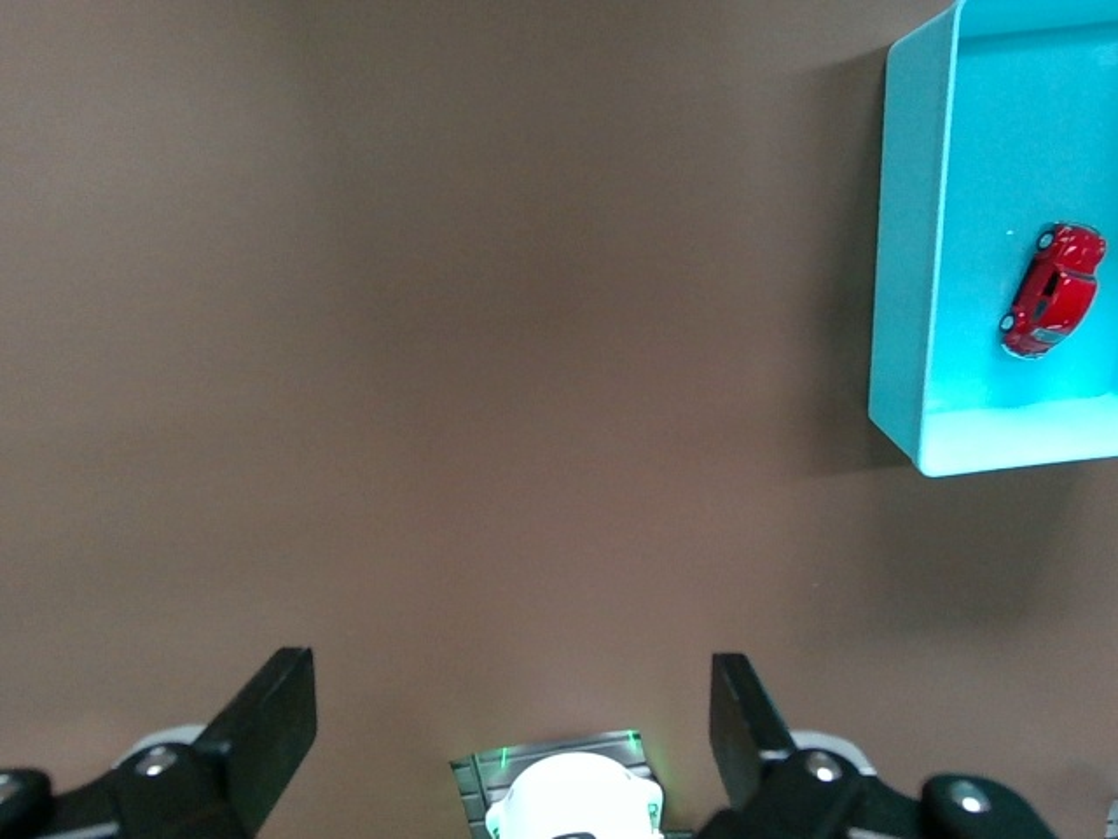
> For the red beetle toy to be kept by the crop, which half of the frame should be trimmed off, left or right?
left
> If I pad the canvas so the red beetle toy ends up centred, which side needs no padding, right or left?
left
